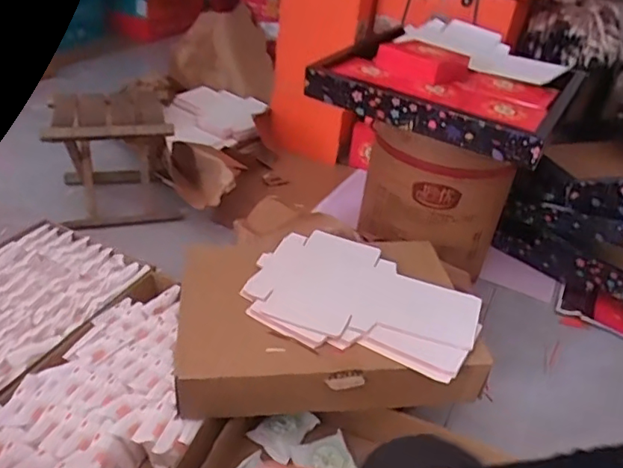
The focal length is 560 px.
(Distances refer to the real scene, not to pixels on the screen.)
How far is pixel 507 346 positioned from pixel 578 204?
1.158ft

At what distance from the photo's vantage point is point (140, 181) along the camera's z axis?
1438 mm

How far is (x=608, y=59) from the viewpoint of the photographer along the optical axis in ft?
4.980

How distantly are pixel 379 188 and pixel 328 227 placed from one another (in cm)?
14.5

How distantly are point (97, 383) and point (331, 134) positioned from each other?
3.480ft

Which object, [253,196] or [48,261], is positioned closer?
[48,261]

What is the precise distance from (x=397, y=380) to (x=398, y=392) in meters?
0.025

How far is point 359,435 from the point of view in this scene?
3.102ft

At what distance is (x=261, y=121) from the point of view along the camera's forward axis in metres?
1.726

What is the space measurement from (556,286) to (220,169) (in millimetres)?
868

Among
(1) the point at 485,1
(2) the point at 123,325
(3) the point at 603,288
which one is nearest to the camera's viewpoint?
(2) the point at 123,325

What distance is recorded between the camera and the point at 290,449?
87.7 cm

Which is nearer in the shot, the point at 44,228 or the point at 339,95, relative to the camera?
the point at 339,95

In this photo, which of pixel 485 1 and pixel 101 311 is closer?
pixel 101 311

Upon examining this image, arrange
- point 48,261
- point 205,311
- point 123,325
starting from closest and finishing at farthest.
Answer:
point 205,311 → point 123,325 → point 48,261

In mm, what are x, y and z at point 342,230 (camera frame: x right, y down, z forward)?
(62, -7, 1120)

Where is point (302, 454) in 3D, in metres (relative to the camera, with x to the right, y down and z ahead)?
(-0.013, 0.346, 0.872)

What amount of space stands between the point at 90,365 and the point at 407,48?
2.634 feet

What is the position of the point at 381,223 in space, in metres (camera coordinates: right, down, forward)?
(0.154, -0.024, 1.227)

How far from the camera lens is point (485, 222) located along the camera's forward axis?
3.903ft

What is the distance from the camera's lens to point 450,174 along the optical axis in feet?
3.567

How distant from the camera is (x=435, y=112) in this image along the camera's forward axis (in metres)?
0.929

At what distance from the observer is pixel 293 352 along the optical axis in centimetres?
81.4
